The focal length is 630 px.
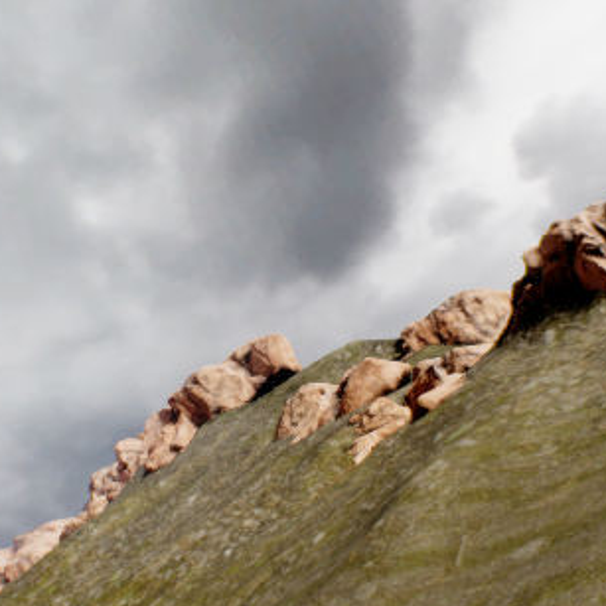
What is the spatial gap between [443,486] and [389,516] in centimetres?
194

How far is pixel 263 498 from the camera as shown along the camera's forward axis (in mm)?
56080

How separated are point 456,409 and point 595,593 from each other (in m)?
23.5

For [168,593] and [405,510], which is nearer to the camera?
[405,510]

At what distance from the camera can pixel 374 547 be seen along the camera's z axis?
18.1m

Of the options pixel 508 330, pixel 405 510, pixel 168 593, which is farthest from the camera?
pixel 168 593

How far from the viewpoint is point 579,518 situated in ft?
40.9

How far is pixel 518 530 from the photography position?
47.1 feet

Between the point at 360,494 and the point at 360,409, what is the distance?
37.6 metres

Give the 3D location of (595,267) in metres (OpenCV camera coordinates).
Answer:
(15.55, -1.64, 34.38)

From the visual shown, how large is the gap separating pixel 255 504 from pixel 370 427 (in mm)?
12602

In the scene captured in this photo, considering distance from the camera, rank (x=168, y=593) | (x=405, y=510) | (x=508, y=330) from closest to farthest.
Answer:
1. (x=405, y=510)
2. (x=508, y=330)
3. (x=168, y=593)

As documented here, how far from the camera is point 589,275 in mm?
34784

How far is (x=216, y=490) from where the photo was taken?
74848 mm

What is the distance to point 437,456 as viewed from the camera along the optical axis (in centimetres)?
2397

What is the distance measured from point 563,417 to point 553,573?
41.4ft

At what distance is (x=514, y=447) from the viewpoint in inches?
817

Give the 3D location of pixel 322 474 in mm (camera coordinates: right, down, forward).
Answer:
(1640, 15057, 53223)

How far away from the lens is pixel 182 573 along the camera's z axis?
155 feet

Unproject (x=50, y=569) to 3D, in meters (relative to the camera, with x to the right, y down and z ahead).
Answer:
(-31.75, 33.87, 76.10)

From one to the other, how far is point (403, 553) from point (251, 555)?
23.1 metres
